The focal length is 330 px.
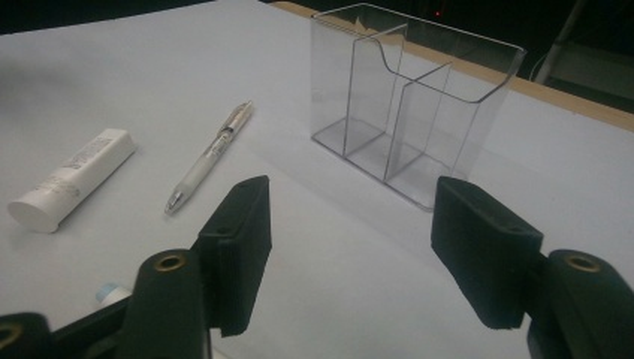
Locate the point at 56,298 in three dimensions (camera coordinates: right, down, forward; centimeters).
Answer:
(-13.8, 6.3, 17.1)

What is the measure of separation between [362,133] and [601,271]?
185 mm

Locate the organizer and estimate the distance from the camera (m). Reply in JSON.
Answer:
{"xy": [411, 96], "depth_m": 0.190}

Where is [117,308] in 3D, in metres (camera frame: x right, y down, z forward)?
(-0.038, 0.024, 0.061)

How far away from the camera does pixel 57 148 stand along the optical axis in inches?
10.47

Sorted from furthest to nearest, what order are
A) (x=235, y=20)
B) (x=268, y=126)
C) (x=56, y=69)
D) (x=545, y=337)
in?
(x=235, y=20) → (x=56, y=69) → (x=268, y=126) → (x=545, y=337)

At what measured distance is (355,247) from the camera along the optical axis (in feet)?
0.668

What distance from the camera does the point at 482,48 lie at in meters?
0.204

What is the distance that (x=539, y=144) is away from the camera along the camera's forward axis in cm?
29.8

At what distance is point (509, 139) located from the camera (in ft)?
0.984

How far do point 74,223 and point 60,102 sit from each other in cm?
18.3

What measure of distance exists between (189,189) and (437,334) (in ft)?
0.591

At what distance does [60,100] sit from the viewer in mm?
322

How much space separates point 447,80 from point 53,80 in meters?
0.406

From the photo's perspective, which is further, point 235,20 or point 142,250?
point 235,20

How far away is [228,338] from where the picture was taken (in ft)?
0.523

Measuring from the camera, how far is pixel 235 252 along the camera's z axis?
67 mm
